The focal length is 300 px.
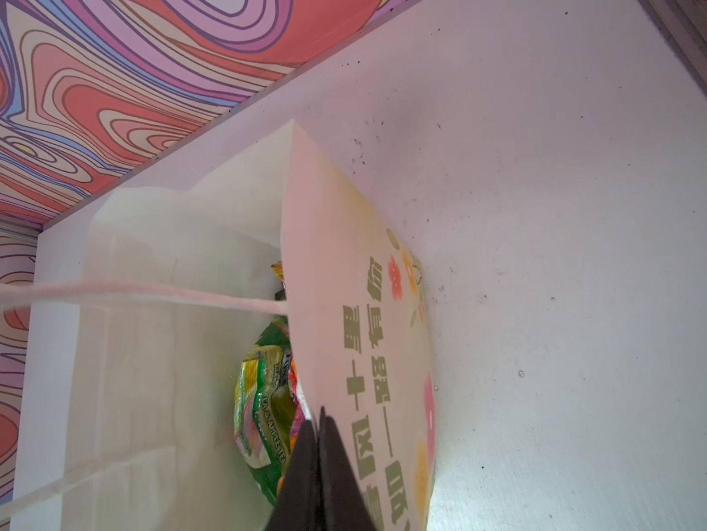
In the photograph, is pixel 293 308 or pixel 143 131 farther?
pixel 143 131

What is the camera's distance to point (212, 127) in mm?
530

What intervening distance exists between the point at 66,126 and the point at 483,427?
756mm

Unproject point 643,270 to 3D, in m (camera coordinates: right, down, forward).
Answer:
(0.248, 0.004, 0.296)

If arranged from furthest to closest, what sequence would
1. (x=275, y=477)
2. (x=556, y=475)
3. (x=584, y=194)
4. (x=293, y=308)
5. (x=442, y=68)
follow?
1. (x=442, y=68)
2. (x=584, y=194)
3. (x=556, y=475)
4. (x=275, y=477)
5. (x=293, y=308)

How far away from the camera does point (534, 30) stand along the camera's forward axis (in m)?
0.367

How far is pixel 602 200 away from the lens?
315 millimetres

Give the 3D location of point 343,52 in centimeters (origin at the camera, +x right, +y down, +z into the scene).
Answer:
(-1.7, -29.8, 44.6)

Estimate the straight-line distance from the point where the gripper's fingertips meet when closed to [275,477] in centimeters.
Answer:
13.1

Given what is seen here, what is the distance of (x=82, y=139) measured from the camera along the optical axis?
1.625ft

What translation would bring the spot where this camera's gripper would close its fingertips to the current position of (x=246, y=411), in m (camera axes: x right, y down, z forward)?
(-0.058, 0.042, 0.100)

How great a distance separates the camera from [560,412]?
291 millimetres

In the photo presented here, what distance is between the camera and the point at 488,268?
33.1 centimetres

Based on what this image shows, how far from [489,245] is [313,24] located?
39.1cm

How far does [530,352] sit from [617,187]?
16.5cm

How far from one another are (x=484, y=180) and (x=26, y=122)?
72.6 centimetres

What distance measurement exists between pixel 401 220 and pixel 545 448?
0.798 ft

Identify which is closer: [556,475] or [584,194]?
[556,475]

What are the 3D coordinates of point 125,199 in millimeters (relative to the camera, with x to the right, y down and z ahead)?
(-120, -33, 141)

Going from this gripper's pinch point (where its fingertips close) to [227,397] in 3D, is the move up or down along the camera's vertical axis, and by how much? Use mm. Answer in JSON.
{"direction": "down", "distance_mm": 40}

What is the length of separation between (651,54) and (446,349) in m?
0.331

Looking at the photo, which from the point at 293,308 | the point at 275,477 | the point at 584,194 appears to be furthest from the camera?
the point at 584,194

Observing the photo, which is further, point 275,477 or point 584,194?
point 584,194

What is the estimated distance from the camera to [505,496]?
290 mm

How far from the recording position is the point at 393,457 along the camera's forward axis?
5.34 inches

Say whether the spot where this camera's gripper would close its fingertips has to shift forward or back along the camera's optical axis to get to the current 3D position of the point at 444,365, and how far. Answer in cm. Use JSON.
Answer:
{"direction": "forward", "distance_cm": 23.1}

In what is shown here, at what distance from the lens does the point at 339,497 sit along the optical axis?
0.206 ft
